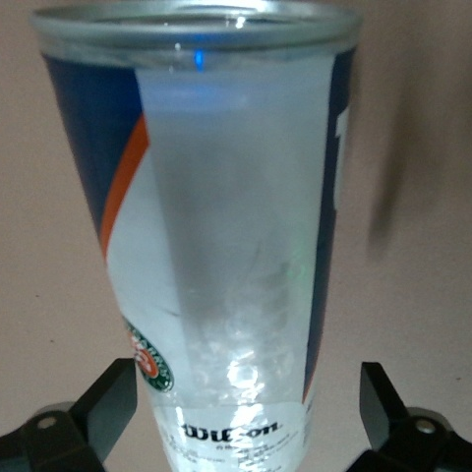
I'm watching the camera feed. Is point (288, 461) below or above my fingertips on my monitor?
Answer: below
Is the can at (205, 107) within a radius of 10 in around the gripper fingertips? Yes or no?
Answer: yes
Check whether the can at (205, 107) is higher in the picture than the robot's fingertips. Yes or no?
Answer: yes
